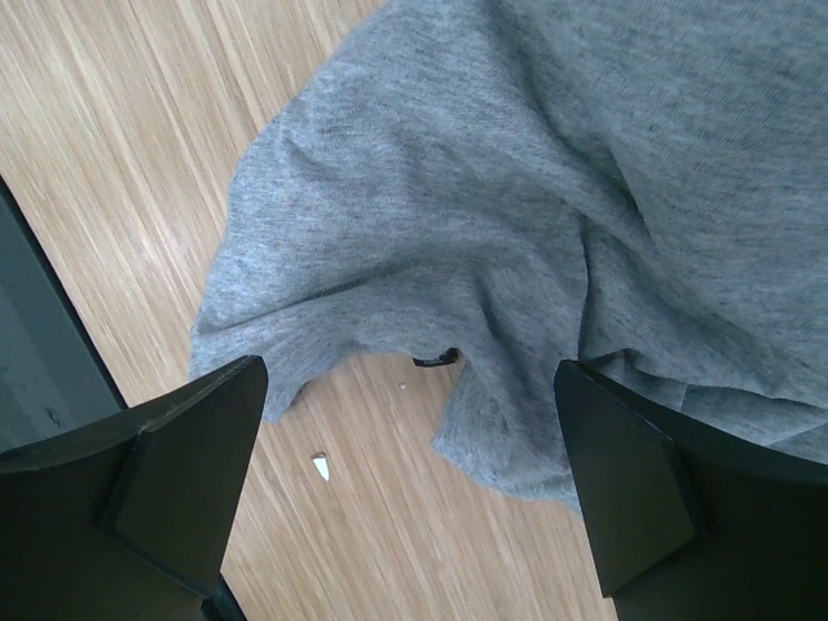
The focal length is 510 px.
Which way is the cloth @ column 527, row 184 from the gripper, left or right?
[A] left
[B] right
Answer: [B]
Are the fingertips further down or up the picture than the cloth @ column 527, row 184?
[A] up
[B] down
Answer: [B]
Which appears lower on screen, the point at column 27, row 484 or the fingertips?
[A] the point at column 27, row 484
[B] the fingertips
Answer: [A]
